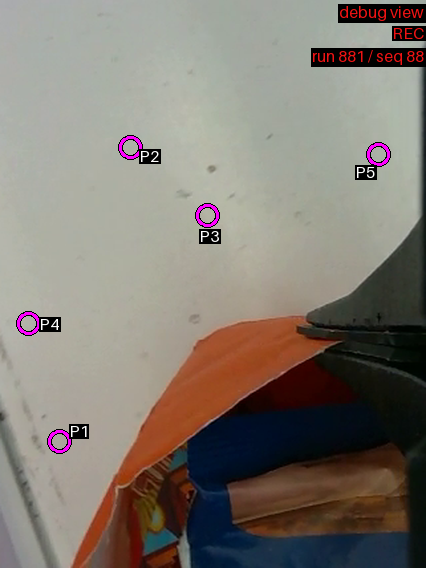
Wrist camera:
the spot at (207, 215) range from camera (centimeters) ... 38
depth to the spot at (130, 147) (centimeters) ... 38
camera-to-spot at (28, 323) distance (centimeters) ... 39
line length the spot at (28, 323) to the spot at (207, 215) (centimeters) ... 15
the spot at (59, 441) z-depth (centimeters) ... 39
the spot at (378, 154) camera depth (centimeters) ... 36
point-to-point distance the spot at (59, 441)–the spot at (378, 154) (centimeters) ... 31
